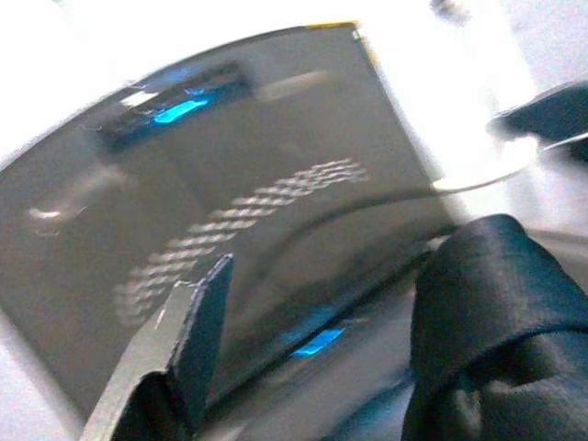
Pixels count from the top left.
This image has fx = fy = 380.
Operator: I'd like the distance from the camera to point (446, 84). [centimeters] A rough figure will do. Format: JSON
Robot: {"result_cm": 52}
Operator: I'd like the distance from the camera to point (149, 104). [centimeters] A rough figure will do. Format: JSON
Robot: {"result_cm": 32}
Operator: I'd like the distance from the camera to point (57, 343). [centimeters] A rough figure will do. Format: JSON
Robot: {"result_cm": 30}
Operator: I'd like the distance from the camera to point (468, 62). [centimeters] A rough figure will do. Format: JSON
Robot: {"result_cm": 53}
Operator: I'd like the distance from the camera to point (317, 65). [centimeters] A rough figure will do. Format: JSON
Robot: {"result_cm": 38}
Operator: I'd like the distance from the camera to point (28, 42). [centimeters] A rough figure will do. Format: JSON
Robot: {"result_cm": 39}
